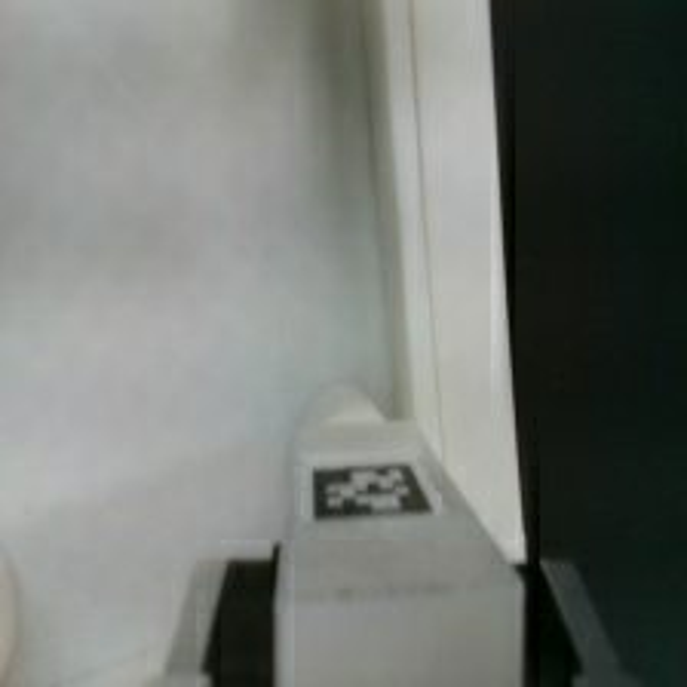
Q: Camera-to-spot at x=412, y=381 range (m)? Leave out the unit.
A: 0.130
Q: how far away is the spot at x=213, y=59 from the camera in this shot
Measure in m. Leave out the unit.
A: 0.143
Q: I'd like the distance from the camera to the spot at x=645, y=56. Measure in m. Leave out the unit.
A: 0.162
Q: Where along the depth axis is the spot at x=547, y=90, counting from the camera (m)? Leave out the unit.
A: 0.158
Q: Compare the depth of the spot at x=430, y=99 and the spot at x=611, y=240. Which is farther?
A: spot at x=611, y=240
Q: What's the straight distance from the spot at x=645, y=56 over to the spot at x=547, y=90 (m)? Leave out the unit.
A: 0.036
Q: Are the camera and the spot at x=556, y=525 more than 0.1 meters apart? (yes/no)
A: Yes.
